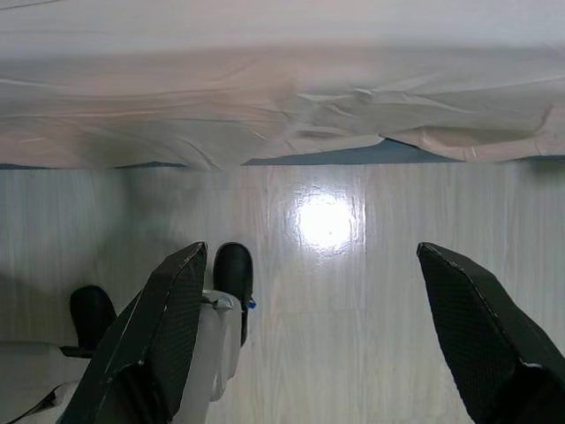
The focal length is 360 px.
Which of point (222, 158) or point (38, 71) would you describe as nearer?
point (38, 71)

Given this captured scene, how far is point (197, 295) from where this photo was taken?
10.2 centimetres

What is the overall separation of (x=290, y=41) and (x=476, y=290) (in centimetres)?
17.6

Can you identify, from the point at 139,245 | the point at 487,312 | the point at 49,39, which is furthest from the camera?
the point at 139,245

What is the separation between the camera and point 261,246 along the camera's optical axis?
25.67 inches

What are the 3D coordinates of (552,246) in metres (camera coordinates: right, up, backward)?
(0.535, -0.078, -0.709)

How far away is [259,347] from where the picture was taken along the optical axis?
25.54 inches

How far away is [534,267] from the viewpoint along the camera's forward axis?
2.303ft

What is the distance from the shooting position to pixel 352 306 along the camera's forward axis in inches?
26.13

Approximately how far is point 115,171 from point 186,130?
1.313 ft

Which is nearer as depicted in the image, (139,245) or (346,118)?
(346,118)

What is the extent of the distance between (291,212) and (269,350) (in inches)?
9.97

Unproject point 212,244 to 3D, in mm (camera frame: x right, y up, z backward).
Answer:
(-125, -67, -643)

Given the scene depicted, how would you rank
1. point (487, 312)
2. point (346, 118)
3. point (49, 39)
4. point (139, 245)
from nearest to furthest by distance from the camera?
point (487, 312) < point (49, 39) < point (346, 118) < point (139, 245)

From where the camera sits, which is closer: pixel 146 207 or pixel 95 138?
pixel 95 138

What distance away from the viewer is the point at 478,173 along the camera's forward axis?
27.51 inches

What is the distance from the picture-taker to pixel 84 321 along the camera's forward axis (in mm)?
596

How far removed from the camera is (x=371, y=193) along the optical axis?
0.67 metres

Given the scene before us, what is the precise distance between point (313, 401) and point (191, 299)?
0.66 metres

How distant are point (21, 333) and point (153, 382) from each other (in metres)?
0.70

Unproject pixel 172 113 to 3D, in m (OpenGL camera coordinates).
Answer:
(-0.078, 0.066, -0.256)

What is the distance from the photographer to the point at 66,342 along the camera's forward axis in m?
0.61

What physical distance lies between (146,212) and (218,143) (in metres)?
0.37
